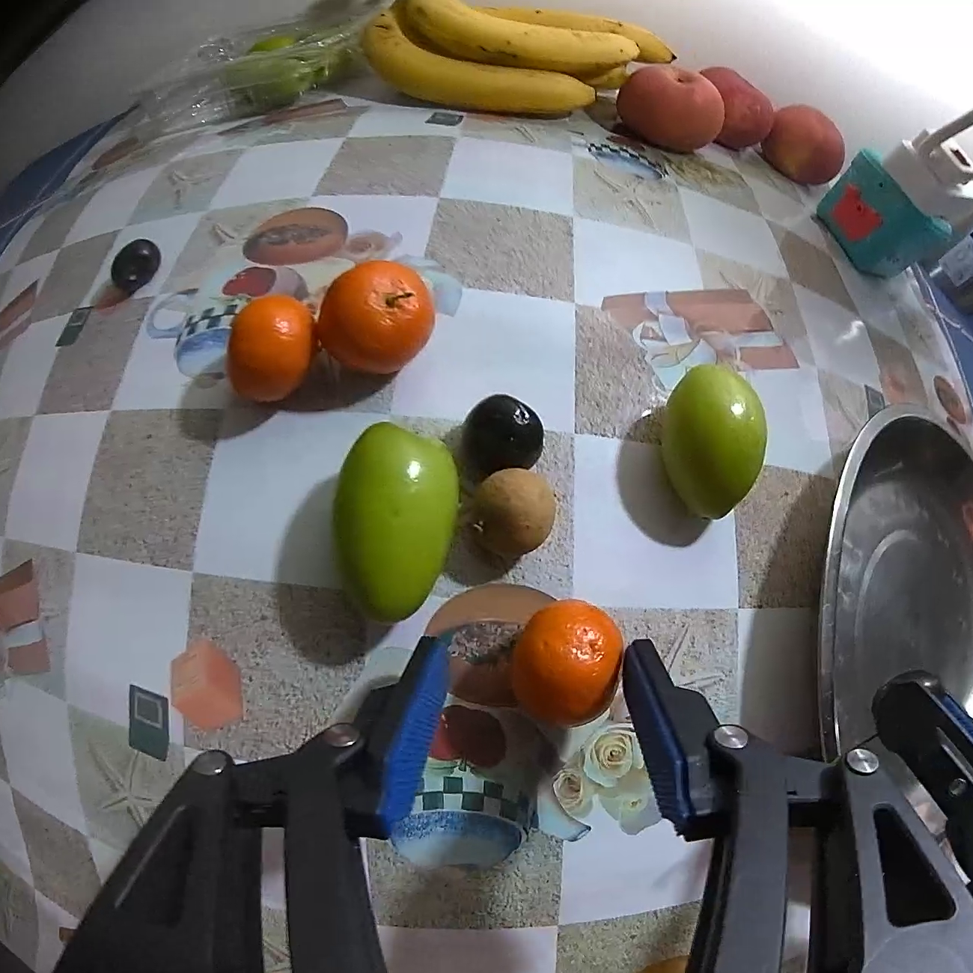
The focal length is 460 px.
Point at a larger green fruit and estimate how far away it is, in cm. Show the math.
Position in the image: (396, 491)
Edge pixels: (375, 619), (410, 432)
Size in pixels = √((410 − 375)² + (619 − 432)²) = 190 px
Physical size ≈ 5.1 cm
Distance = focal length × physical size / size in pixels = 460 × 5.1 / 190 = 12.3 cm
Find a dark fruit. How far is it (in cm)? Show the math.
Position in the image: (504, 434)
Edge pixels: (462, 440), (541, 425)
Size in pixels = √((541 − 462)² + (440 − 425)²) = 80 px
Physical size ≈ 2.5 cm
Distance = focal length × physical size / size in pixels = 460 × 2.5 / 80 = 14.4 cm
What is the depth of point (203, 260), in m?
0.151
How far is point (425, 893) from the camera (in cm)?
11.7
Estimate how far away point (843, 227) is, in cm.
23.4
